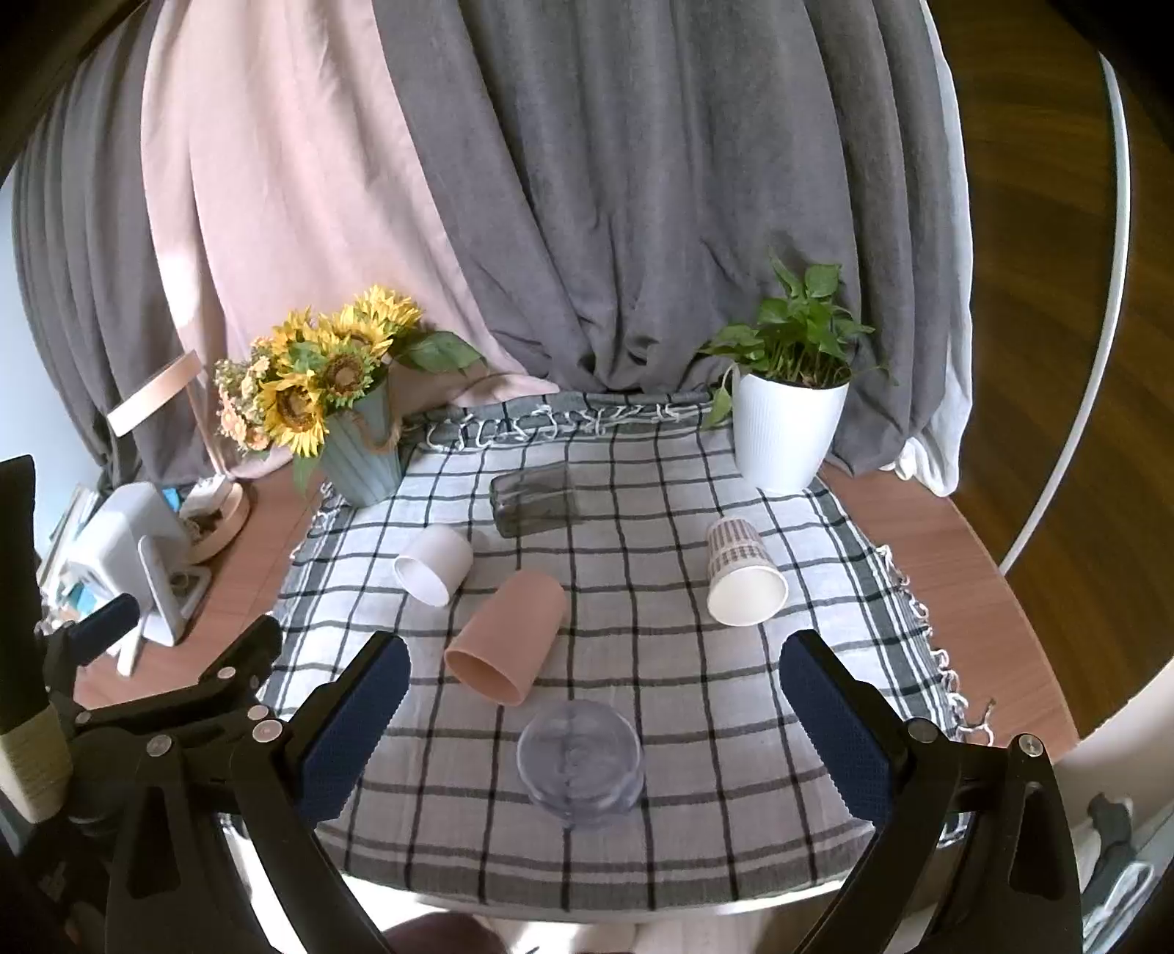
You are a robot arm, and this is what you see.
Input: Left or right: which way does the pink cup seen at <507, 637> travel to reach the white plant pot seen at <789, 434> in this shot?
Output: right
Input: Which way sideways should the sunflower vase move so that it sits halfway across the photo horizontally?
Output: right
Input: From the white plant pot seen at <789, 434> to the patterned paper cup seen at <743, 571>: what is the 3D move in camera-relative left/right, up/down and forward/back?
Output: left 0.092 metres, then down 0.134 metres, then back 0.103 metres
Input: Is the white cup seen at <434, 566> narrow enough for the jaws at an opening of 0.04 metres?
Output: no
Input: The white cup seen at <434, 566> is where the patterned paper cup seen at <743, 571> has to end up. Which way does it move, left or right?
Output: left
